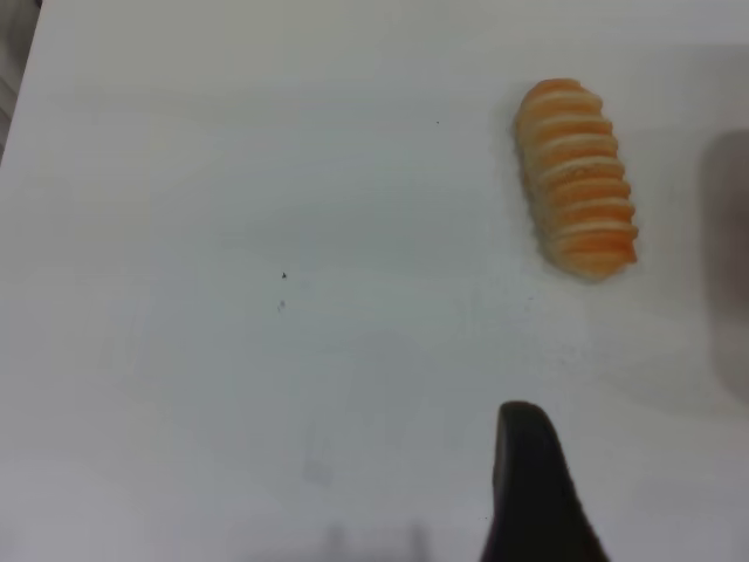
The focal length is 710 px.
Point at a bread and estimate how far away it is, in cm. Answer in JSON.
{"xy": [574, 169], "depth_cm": 47.6}
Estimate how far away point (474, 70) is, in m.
0.55
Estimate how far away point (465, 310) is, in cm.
47.9
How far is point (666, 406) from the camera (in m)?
0.46
